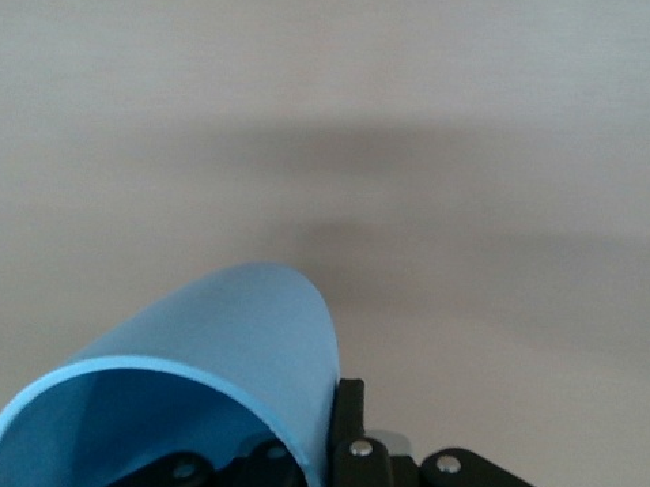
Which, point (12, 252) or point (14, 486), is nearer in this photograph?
point (14, 486)

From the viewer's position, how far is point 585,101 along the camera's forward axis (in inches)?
10.32

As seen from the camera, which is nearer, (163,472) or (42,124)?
(163,472)

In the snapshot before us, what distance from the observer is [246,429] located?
200 millimetres

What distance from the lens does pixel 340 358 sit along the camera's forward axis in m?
0.349

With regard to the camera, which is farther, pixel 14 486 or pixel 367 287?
pixel 367 287

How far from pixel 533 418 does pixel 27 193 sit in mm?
373

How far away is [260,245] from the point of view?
1.124 feet

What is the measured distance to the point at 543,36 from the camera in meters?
0.259

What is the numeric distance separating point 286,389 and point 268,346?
1.5 centimetres

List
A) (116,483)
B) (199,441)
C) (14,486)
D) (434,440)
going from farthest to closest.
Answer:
1. (434,440)
2. (199,441)
3. (14,486)
4. (116,483)

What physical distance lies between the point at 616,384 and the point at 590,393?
16mm

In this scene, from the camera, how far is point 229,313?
143mm

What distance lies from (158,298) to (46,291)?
3.69 inches

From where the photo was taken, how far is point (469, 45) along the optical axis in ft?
0.891

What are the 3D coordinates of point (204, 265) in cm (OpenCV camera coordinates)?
(-7.9, 1.5, 35.9)

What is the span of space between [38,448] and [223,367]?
0.060 meters

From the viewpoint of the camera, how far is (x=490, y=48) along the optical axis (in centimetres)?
26.9

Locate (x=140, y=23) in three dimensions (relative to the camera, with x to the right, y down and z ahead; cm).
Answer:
(-11.3, -13.5, 32.4)

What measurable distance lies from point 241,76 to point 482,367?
0.752 feet

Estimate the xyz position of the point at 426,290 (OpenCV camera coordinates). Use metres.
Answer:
(0.062, 0.028, 0.318)

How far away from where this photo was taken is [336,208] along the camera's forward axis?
32.0 cm

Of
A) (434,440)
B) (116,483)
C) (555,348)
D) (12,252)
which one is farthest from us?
(12,252)
